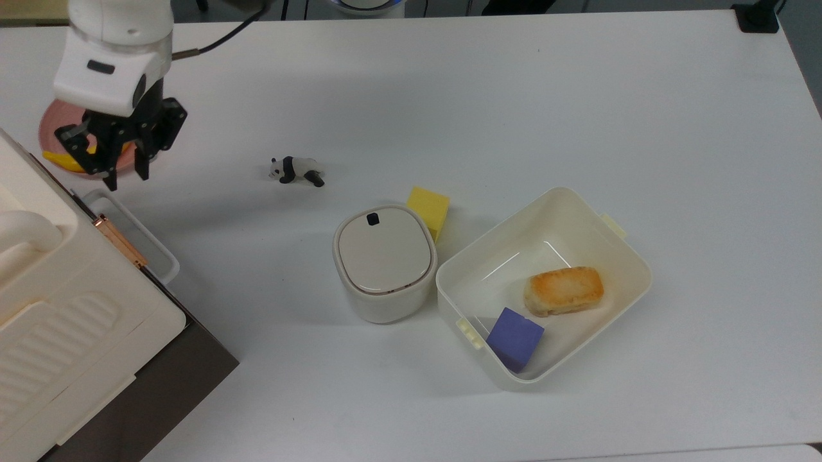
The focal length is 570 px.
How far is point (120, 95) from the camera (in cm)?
49.8
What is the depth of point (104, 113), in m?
0.57
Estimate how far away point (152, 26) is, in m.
0.51
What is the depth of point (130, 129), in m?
0.62
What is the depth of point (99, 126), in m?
0.59
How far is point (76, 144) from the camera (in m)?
0.58
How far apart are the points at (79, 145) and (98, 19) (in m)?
0.16
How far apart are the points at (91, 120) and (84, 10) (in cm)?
13.5
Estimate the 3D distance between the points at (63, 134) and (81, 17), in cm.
14.7
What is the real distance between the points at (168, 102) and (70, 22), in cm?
15.9
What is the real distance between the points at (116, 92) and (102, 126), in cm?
11.5
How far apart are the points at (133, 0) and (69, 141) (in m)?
0.19
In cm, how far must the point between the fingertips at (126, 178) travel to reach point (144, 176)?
2.1
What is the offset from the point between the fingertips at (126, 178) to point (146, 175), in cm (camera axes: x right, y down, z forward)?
2.3, -0.4, 0.5
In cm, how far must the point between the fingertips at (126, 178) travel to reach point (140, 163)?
2.6
